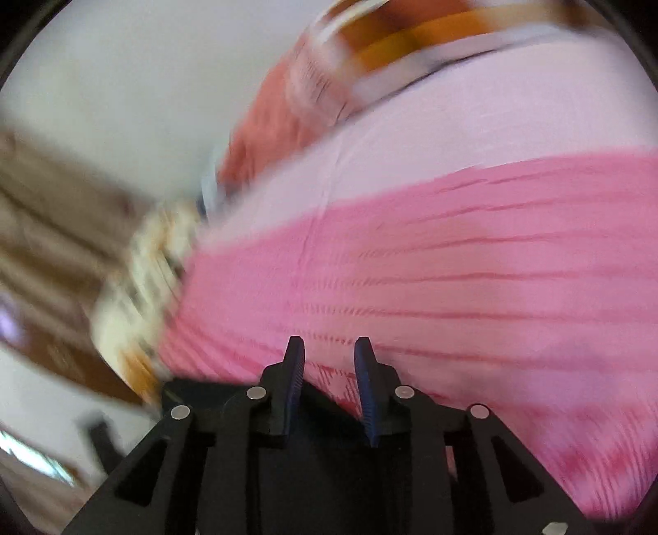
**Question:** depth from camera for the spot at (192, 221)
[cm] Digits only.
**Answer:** 56.2

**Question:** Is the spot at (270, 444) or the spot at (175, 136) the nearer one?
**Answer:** spot at (270, 444)

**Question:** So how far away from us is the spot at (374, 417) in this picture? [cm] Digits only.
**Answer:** 6.7

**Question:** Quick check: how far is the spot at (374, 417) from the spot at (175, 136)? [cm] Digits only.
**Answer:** 68.2

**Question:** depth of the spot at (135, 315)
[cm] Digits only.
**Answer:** 51.1

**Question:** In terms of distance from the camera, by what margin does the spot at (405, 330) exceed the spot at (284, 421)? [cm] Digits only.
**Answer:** 3.9

